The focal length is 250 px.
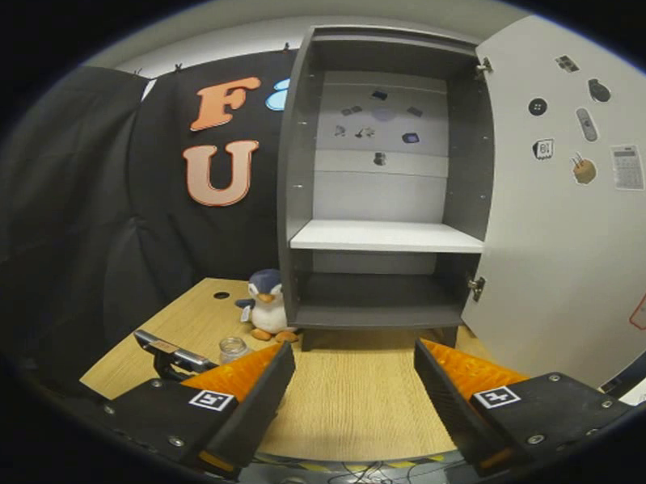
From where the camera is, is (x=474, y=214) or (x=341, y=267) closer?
(x=474, y=214)

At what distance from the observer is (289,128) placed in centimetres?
35.9

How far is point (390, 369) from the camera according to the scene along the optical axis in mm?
418

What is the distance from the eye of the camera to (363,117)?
620 mm

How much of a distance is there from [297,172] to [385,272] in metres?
0.439

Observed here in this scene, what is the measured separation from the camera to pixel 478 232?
445 mm

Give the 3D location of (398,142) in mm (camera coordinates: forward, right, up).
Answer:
(633, 208, 335)

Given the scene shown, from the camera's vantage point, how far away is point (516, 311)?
10.65 inches

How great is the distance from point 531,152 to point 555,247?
0.167m

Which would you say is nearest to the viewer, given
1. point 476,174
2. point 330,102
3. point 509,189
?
point 509,189

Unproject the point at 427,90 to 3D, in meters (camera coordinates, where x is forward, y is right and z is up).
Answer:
(0.559, 0.302, 0.560)

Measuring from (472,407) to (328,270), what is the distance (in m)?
0.680

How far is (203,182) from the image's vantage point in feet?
2.754

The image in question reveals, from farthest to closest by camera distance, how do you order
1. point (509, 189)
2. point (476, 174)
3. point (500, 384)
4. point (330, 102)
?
point (330, 102), point (476, 174), point (509, 189), point (500, 384)

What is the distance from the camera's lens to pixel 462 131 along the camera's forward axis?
0.488 m

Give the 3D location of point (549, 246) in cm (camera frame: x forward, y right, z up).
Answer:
(21.2, 29.5, 0.2)

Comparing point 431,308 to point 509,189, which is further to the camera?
point 431,308

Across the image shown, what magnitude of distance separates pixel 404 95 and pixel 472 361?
779 millimetres

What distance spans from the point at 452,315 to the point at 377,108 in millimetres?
668

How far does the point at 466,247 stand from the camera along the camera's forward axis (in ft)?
1.355

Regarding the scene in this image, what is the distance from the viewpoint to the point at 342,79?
1.907 feet

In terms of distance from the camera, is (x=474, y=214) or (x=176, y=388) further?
(x=474, y=214)

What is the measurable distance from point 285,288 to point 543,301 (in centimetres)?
42.6
